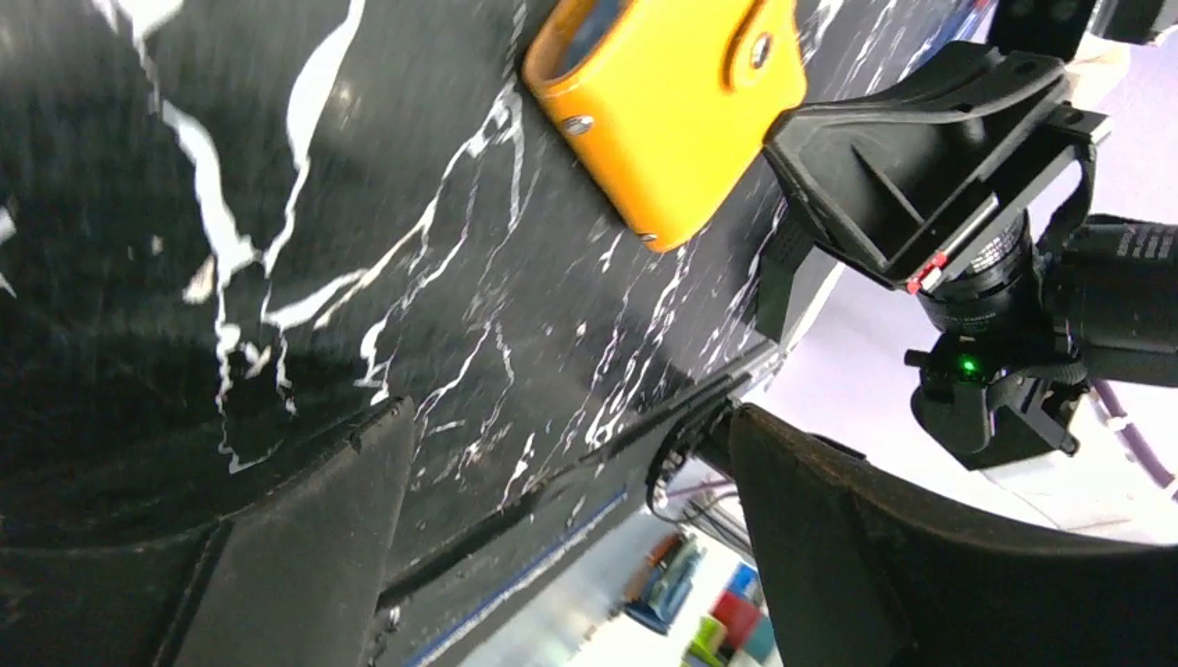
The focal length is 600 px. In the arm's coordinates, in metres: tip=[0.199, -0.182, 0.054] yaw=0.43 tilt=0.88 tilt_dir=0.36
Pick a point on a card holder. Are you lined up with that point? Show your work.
Card holder: pixel (664, 79)
Spot straight below the gripper: (454, 327)
Gap right in the image ~ 0.067 m
Gap up in the image ~ 0.050 m
Image right, in the arm's axes = (cos(yaw), sin(yaw)) = (cos(0.43), sin(0.43)) = (0.909, 0.417)
Image up, in the arm's axes = (-sin(yaw), cos(yaw)) = (-0.417, 0.909)
Move = gap right * image right + gap up * image up = 0.067 * (0.909, 0.417) + 0.050 * (-0.417, 0.909) = (0.040, 0.073) m
Goal = tip + move = (0.199, -0.182) + (0.040, 0.073) = (0.239, -0.109) m
Distance to move = sqrt(0.040**2 + 0.073**2) = 0.083 m
Lined up (within 0.02 m)? 0.083 >= 0.02, so no
